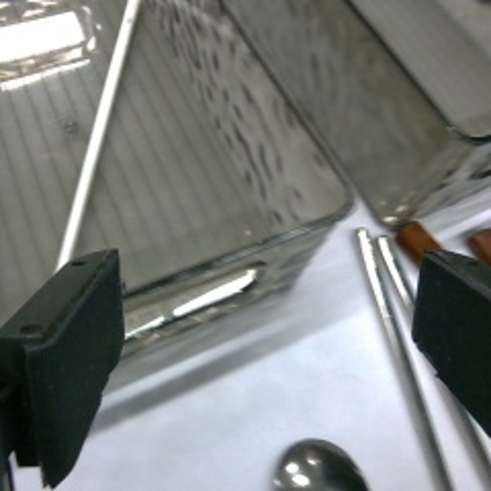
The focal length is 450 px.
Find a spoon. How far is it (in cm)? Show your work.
Position in the image: (318, 467)
Edges: (279, 465), (354, 465)
Size in the image = 354 − 279 = 75 px
Actual size ≈ 3.2 cm
Distance = focal length × actual size ÷ size in the image = 450 × 3.2 ÷ 75 = 19.2 cm
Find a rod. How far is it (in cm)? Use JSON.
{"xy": [88, 170], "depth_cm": 23.0}
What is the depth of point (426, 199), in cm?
20.9
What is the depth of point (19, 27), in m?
0.27
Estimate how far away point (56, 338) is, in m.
0.07
